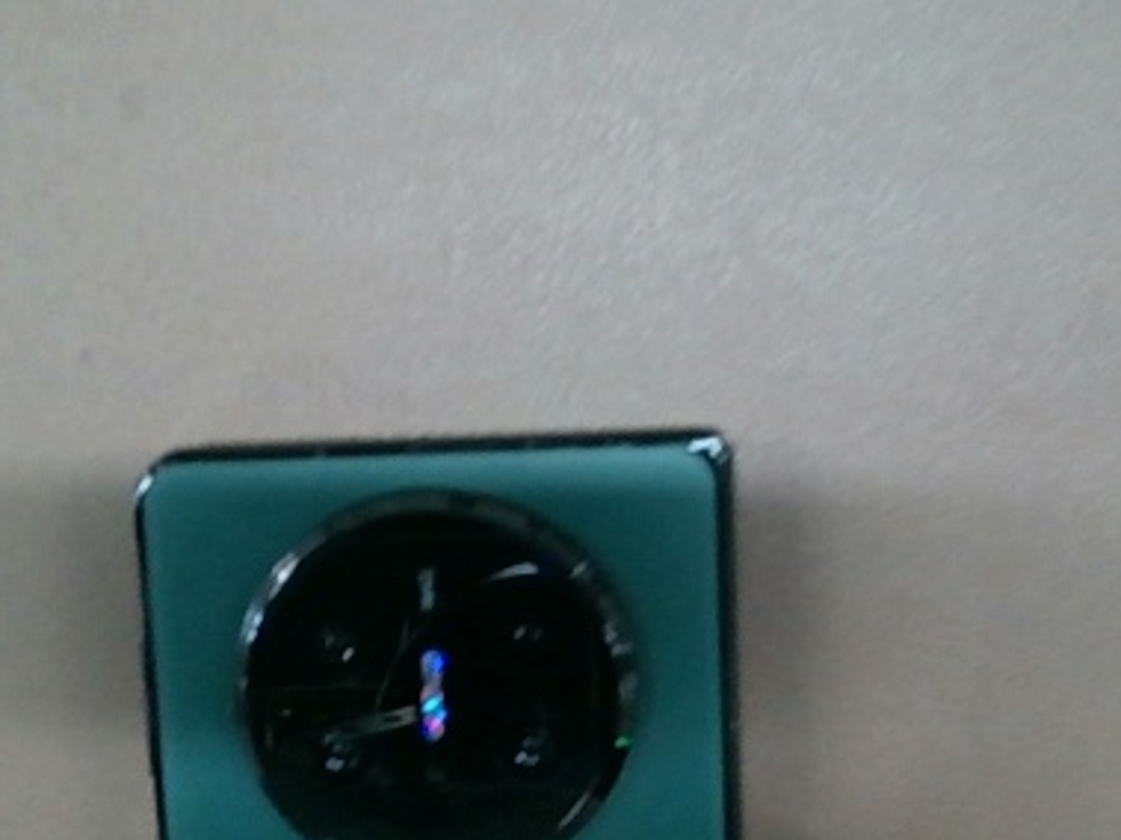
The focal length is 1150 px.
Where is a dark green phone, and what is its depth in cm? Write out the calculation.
Location: (439, 664)
Edge pixels: (161, 818), (731, 806)
Span in pixels = sqrt((731 - 161)**2 + (818 - 806)**2) = 570 px
True span ~ 6.8 cm
Distance from the camera = focal length * true span / span in pixels = 1150 * 6.8 / 570 = 13.7 cm
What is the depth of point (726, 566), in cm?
13.5
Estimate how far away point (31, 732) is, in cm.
14.8
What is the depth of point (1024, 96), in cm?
14.0
